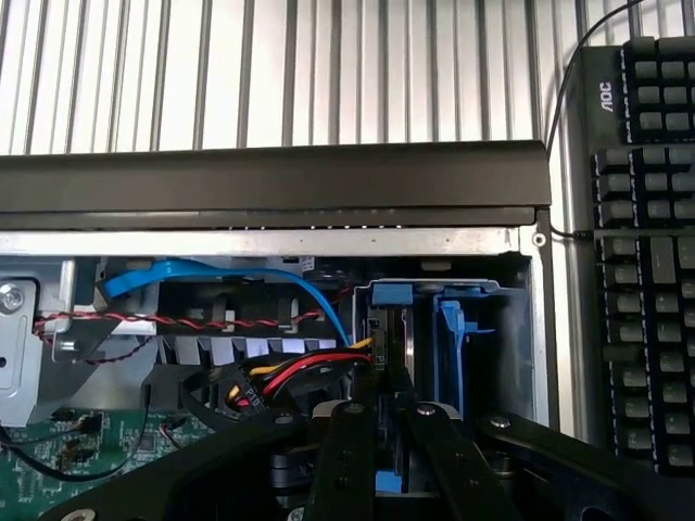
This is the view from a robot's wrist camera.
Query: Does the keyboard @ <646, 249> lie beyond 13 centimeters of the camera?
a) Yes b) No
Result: a)
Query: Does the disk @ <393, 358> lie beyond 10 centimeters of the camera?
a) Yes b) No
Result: a)
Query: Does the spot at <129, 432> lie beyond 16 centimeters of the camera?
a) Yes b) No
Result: a)
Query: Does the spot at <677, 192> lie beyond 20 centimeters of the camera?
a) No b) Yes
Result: b)
